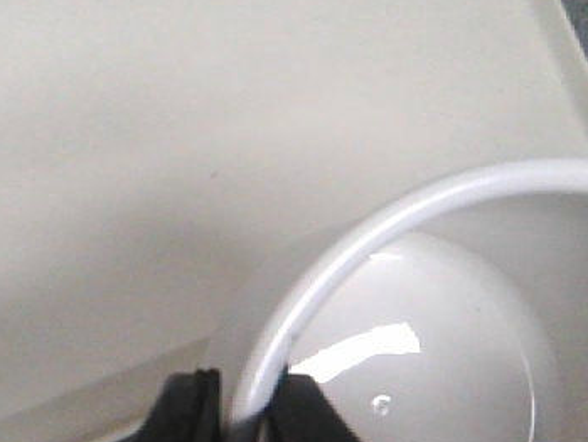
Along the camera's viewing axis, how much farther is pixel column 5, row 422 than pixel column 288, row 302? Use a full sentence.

The depth gap between pixel column 288, row 302 and the farther pixel column 5, row 422 is 0.144 metres.

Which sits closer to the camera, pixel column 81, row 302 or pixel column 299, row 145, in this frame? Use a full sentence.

Looking at pixel column 81, row 302 and pixel column 299, row 145, what sits nearer the lens is pixel column 81, row 302.

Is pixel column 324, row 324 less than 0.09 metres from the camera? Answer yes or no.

no

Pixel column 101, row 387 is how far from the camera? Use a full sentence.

Measured from the camera, pixel column 101, row 387 is 0.268 metres away.

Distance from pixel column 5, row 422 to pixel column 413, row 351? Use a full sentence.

Taking depth into account, pixel column 413, row 351 and pixel column 5, row 422 are 0.144 metres apart.

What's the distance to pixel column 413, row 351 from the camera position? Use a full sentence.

From the lens, pixel column 413, row 351 is about 0.177 metres away.

